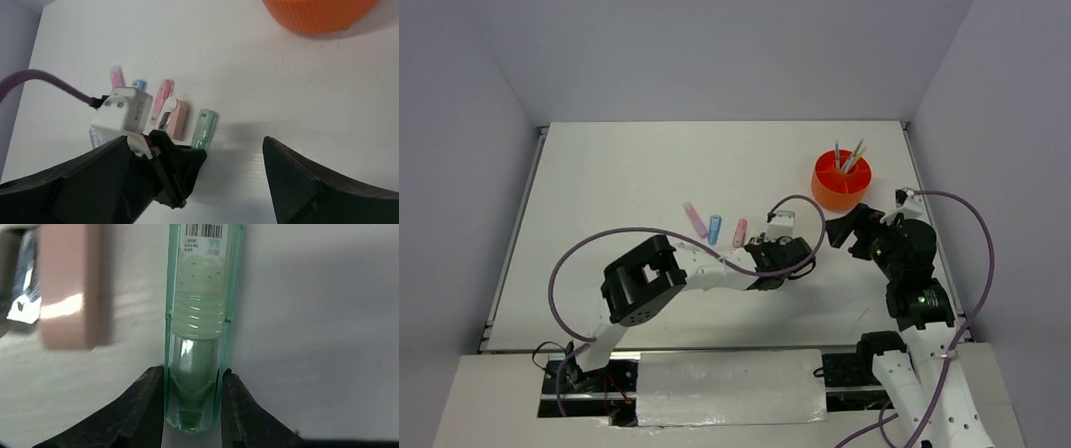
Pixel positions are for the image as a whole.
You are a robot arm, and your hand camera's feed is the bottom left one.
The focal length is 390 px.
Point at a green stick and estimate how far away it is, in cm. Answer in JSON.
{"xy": [201, 309], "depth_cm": 13.9}
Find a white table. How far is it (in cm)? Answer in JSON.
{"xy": [385, 245], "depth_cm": 15.1}
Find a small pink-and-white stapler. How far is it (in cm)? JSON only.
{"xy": [39, 255], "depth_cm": 12.4}
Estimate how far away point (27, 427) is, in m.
0.151
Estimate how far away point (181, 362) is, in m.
0.142
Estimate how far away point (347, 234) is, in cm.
15.0
